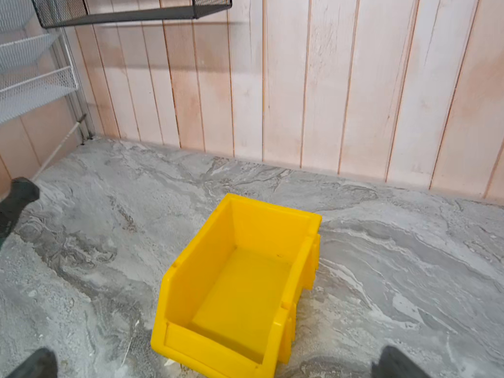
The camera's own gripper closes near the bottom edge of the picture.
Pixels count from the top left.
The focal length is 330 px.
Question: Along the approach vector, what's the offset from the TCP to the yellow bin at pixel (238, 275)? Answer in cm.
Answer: 25.0

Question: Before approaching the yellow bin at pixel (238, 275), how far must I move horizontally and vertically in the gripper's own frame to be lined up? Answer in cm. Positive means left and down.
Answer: (-3.3, 19.7)

